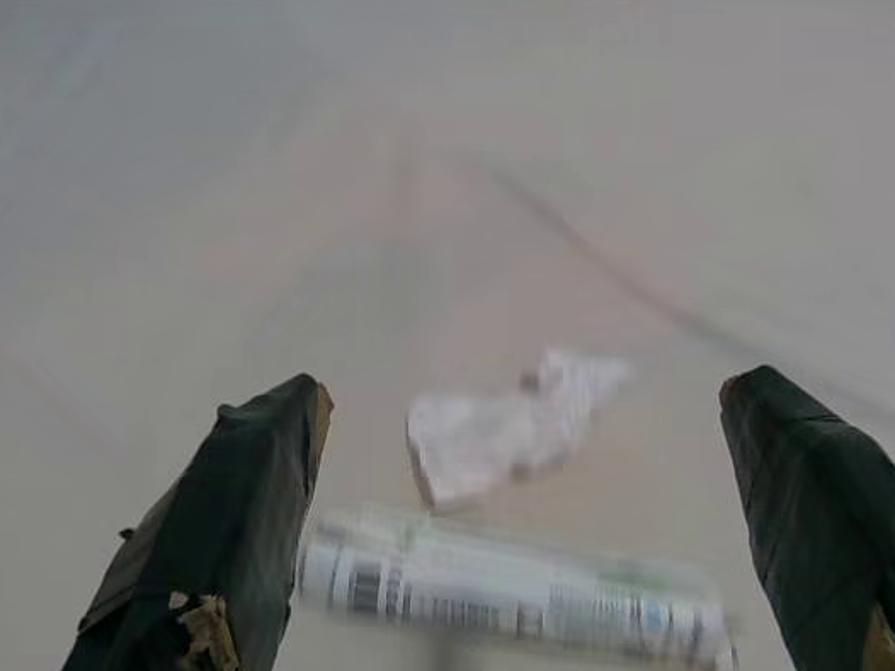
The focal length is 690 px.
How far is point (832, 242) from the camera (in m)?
0.40
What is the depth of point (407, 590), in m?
0.23
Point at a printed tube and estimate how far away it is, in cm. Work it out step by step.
Pixel: (506, 591)
Opposite edges: (513, 637), (529, 545)
Size in pixels = sqrt((529 - 513)^2 + (637 - 545)^2) = 93 px
Actual size: about 3.0 cm
Distance = focal length * actual size / size in pixels = 690 * 3.0 / 93 = 22.3 cm
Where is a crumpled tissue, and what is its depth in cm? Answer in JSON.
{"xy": [511, 431], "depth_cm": 27.9}
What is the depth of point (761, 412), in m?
0.09
